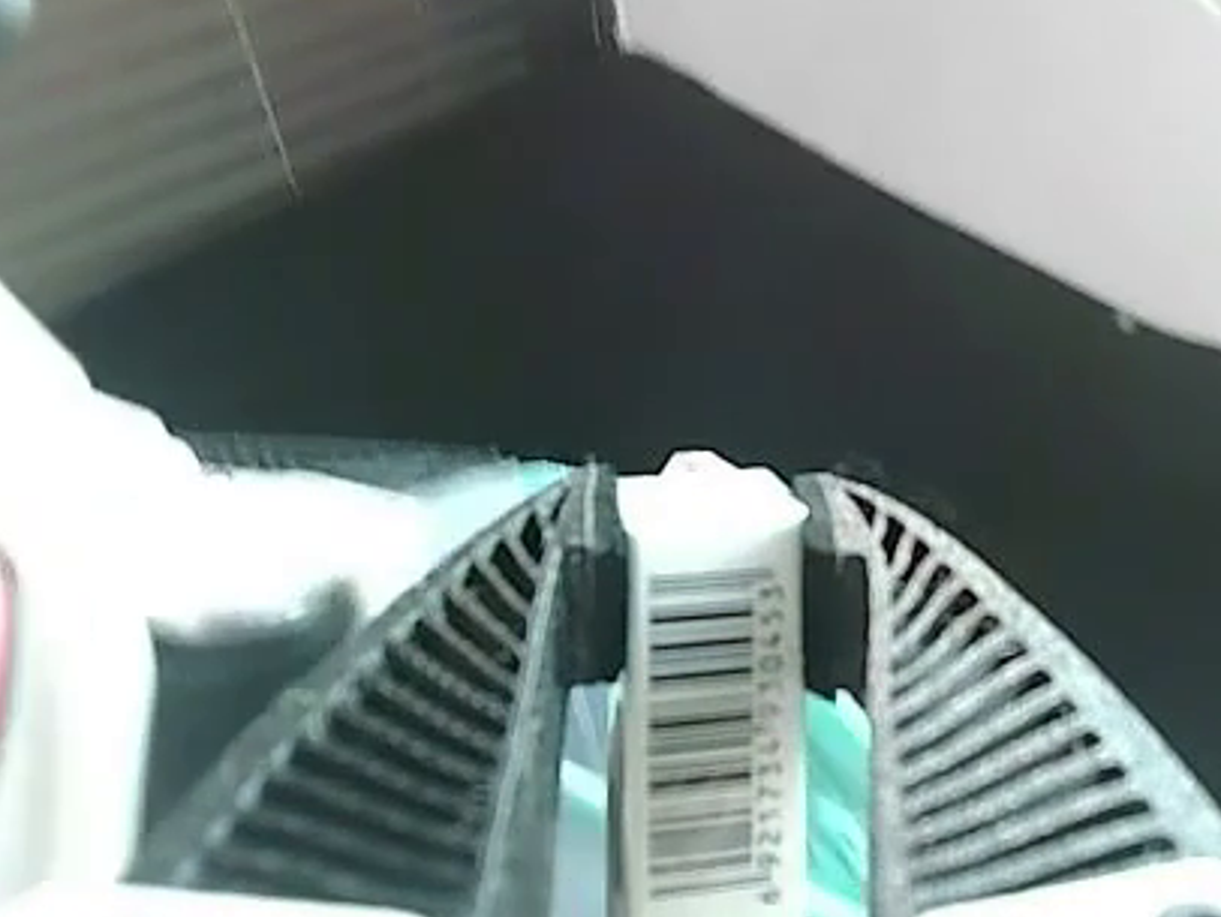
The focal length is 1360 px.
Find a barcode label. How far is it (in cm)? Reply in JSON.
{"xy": [699, 747], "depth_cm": 12.5}
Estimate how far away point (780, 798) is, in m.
0.127
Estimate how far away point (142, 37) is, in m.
0.575
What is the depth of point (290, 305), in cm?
63.7
